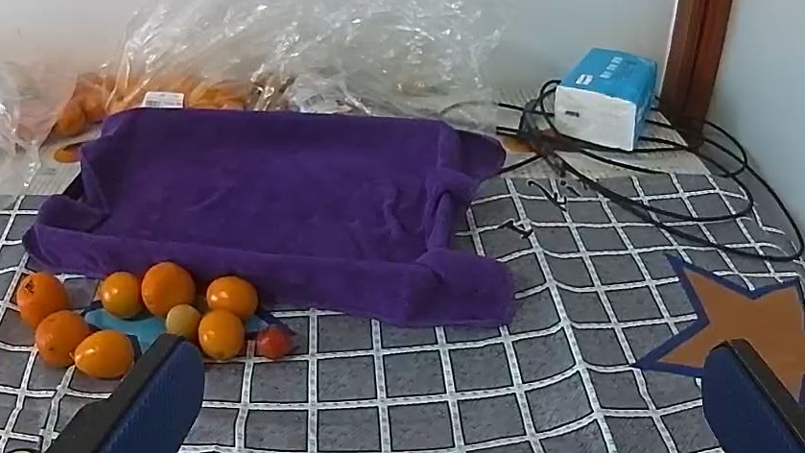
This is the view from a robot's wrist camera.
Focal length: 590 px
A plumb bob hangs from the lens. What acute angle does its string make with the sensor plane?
40°
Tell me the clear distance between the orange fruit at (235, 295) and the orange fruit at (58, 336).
9cm
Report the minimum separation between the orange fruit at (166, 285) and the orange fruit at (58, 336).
4cm
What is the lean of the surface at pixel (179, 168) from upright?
87°
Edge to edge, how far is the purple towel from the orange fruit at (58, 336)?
6cm
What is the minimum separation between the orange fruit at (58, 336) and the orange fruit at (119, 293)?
3cm
